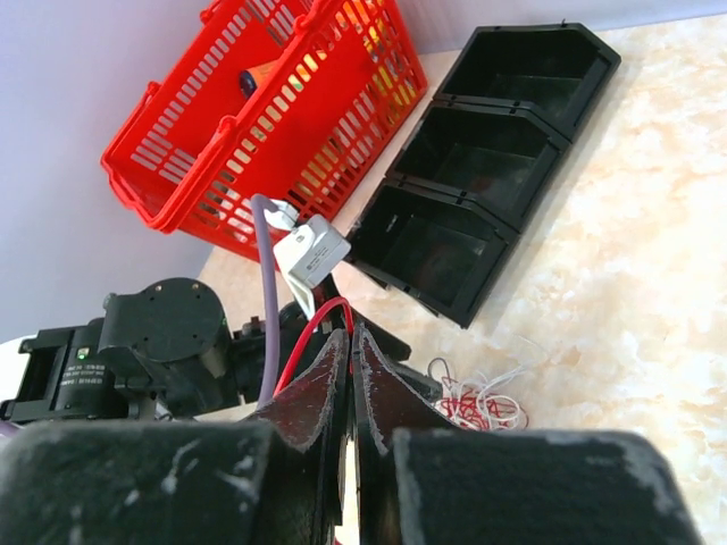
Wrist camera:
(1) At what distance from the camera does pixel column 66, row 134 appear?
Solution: 692 millimetres.
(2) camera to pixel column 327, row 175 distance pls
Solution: 646 millimetres.
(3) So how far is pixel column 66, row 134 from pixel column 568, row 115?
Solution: 725 millimetres.
